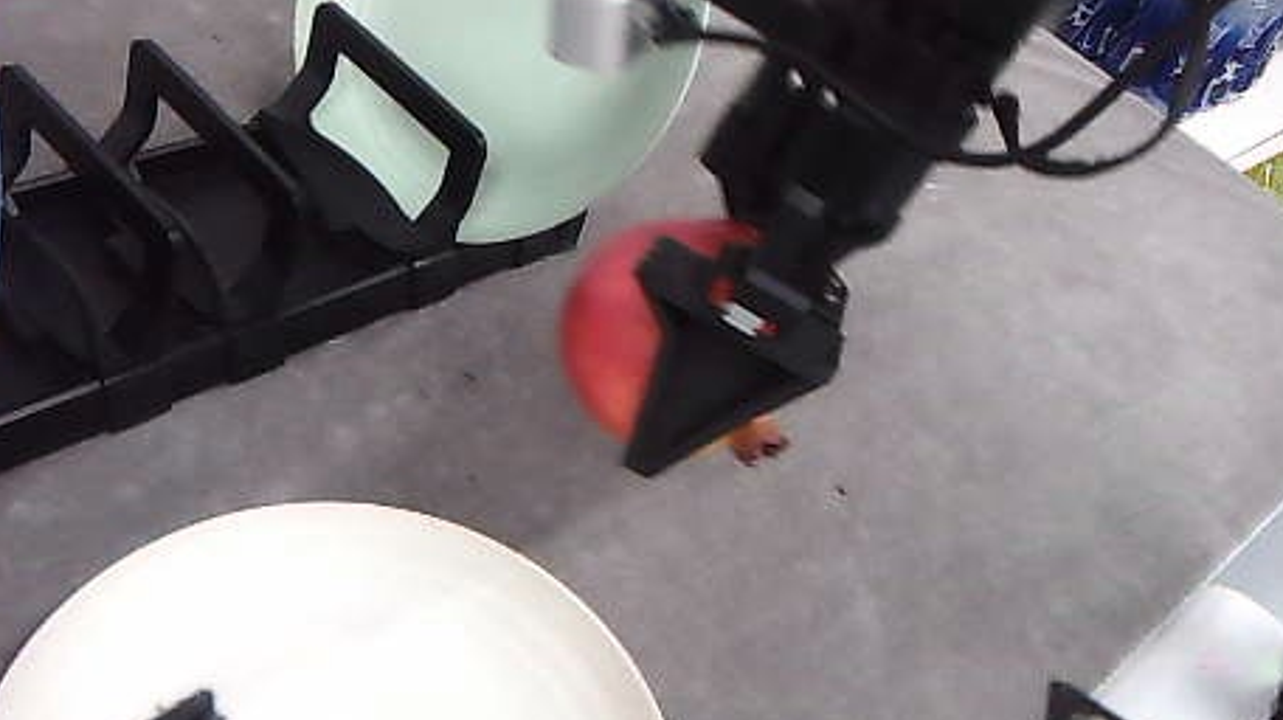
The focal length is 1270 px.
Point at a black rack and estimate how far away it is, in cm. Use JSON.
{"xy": [164, 274], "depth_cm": 43.5}
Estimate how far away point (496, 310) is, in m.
0.57
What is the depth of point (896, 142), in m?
0.36
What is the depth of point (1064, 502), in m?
0.60
